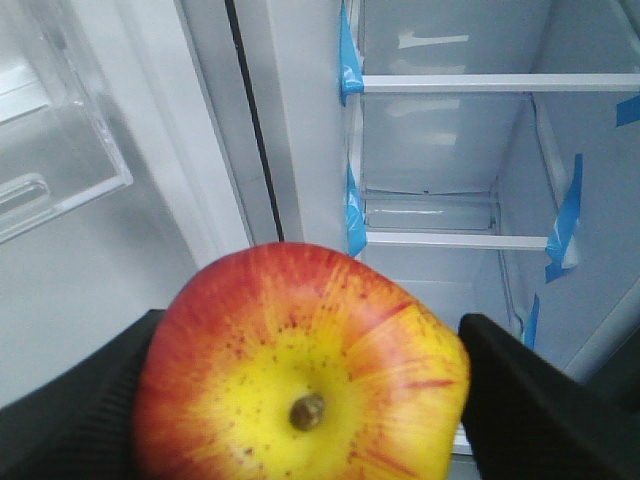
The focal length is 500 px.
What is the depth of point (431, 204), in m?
1.057
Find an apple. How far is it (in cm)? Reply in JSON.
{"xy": [305, 370], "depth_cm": 9.2}
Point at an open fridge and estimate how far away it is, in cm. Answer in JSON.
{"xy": [450, 139], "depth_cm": 96.1}
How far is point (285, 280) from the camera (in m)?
0.097
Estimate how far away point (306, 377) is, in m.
0.091
